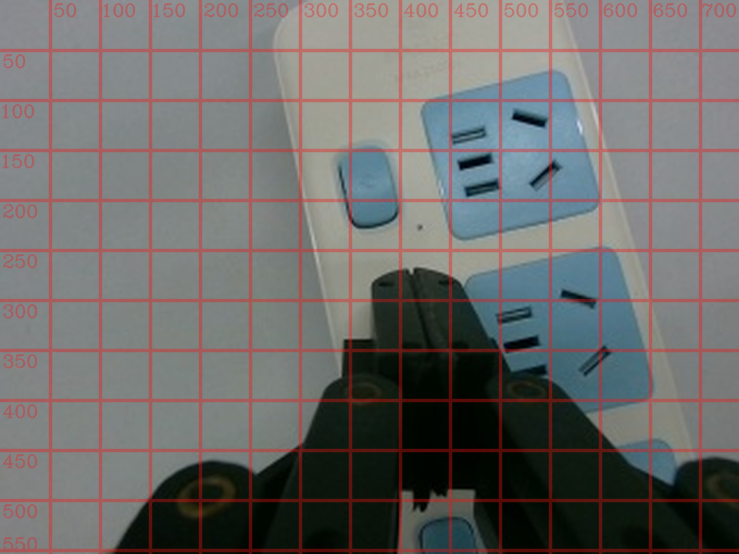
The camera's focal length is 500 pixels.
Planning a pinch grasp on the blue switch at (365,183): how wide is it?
0.012 metres.
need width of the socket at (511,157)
0.034 metres.
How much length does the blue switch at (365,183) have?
0.018 metres.
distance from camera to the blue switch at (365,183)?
0.114 metres.
